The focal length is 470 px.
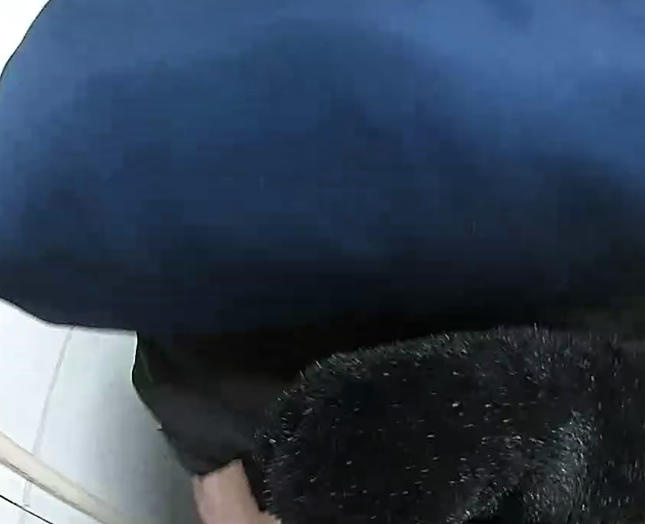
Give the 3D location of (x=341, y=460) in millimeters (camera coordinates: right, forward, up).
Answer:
(3, 78, -35)

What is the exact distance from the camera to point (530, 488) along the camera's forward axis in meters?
0.079

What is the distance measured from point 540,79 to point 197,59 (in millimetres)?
61

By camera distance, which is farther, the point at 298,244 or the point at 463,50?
the point at 298,244

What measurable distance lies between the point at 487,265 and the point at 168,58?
0.078 meters

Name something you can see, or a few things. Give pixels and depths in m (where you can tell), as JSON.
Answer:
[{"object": "navy blue garment", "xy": [407, 117], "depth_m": 0.081}, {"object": "black fur cuff", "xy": [467, 444]}]

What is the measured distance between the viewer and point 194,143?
0.278ft

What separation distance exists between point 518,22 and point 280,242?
0.064 metres

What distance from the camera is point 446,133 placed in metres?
0.081

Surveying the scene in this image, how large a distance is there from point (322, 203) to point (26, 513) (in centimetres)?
43.4

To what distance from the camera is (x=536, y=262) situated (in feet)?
0.319

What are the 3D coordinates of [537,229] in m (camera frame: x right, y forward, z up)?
(0.045, 0.092, 0.009)

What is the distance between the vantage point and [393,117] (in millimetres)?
81

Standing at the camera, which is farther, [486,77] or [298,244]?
[298,244]

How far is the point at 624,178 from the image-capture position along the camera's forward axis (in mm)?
82

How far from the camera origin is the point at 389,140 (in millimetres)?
83

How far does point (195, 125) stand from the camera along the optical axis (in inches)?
3.28
